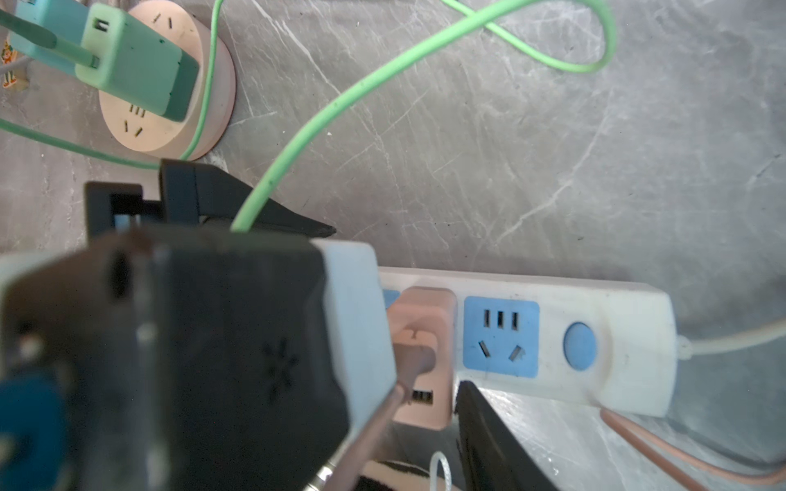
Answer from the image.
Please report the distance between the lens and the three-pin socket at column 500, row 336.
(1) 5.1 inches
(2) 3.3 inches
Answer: (1) 5.1 inches
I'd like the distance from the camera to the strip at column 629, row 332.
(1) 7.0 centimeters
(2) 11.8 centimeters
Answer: (2) 11.8 centimeters
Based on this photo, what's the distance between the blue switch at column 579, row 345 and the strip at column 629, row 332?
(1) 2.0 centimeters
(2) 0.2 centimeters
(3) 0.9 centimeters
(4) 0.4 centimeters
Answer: (1) 2.0 centimeters
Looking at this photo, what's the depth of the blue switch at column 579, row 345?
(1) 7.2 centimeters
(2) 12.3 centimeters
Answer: (2) 12.3 centimeters
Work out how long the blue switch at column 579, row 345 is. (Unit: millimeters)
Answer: 20 millimeters
